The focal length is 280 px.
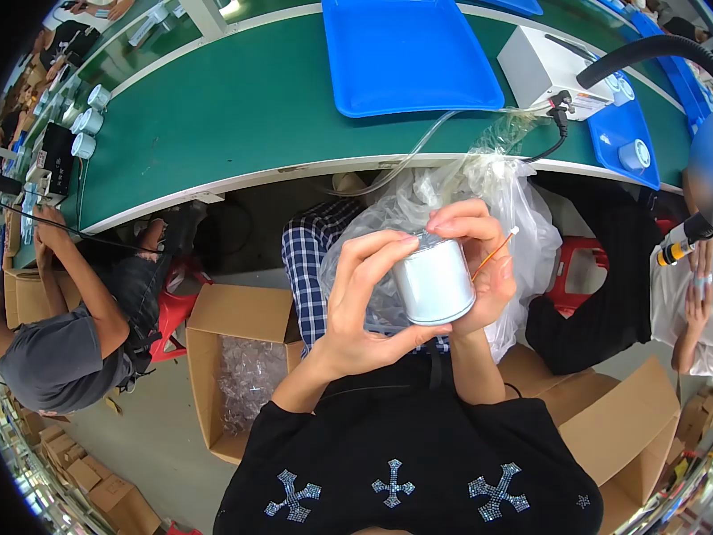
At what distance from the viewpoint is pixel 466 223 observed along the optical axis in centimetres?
16.8

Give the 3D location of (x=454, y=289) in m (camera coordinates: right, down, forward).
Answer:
(0.069, 0.016, 0.184)

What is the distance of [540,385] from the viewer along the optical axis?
2.263 ft

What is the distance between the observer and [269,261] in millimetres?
1099

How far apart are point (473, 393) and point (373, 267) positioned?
0.25 meters

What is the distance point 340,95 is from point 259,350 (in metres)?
0.92

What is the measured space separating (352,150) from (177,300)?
29.53 inches

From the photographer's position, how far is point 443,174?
388 millimetres

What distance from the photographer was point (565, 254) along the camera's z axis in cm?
93.7

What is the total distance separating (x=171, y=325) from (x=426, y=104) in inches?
35.58

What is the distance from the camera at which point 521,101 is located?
12.89 inches

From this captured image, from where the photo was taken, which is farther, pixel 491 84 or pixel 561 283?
pixel 561 283

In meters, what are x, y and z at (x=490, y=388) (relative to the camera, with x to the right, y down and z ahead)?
(0.168, 0.155, 0.294)

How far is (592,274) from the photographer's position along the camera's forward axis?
101.6cm

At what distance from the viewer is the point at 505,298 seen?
16.1 cm

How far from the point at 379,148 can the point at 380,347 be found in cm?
26.7

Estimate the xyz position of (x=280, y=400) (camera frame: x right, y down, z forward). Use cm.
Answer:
(-10.5, 17.7, 32.9)

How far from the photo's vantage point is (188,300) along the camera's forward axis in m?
0.79

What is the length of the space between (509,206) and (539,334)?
63.0cm
